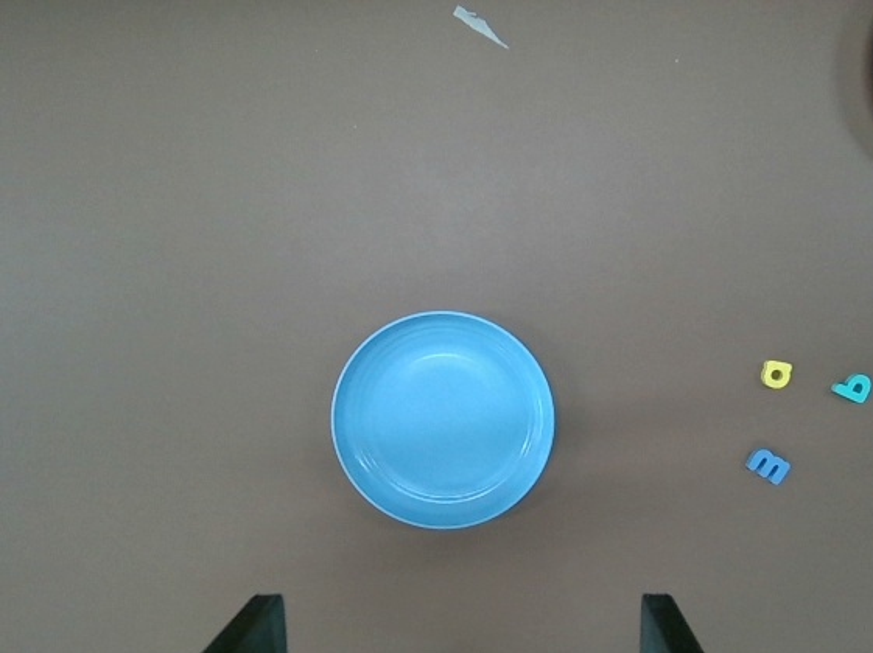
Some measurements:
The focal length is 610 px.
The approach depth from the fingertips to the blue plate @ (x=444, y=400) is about 39.0 cm.
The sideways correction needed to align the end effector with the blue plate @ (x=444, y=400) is 4.4 cm to the left.
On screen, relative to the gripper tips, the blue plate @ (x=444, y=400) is higher.
